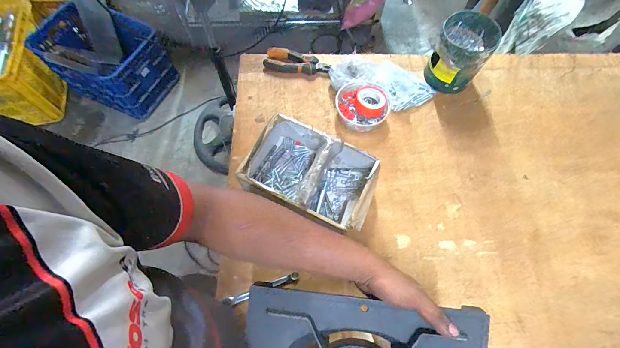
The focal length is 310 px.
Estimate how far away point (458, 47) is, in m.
0.61
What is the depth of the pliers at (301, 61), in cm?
70.6
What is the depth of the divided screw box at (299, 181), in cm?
56.4
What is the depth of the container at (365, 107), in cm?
65.4
